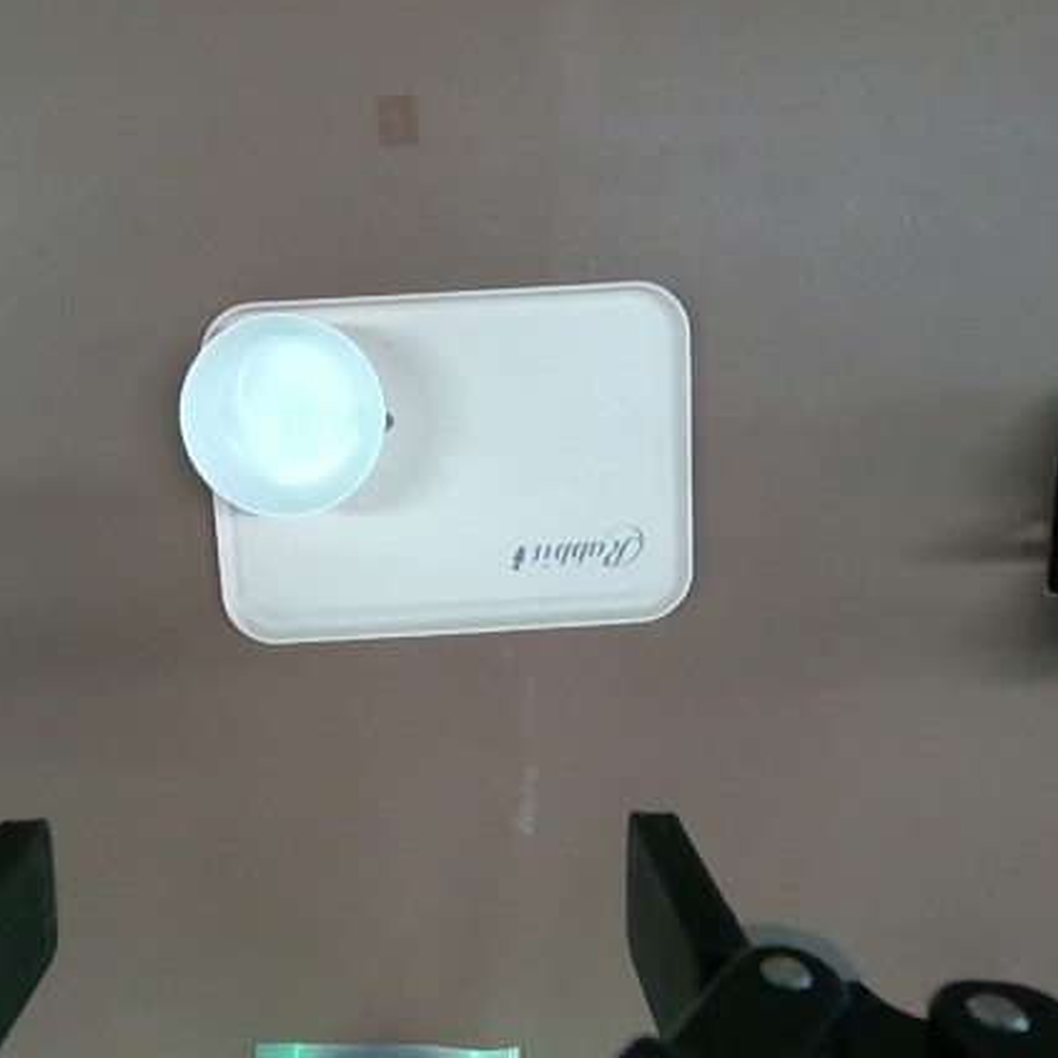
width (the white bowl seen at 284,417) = 11.9 centimeters
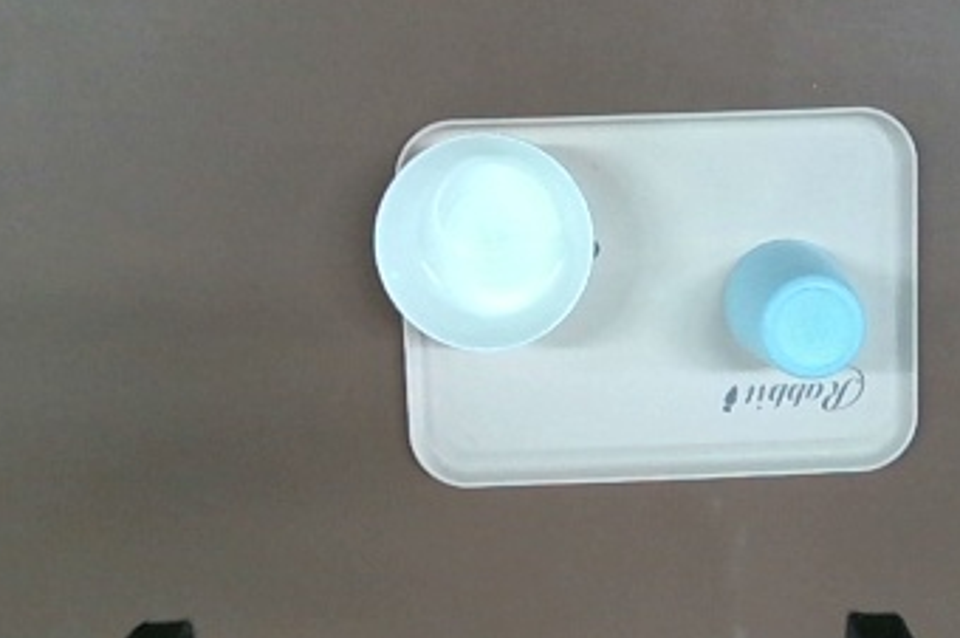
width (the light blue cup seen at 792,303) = 6.3 centimeters
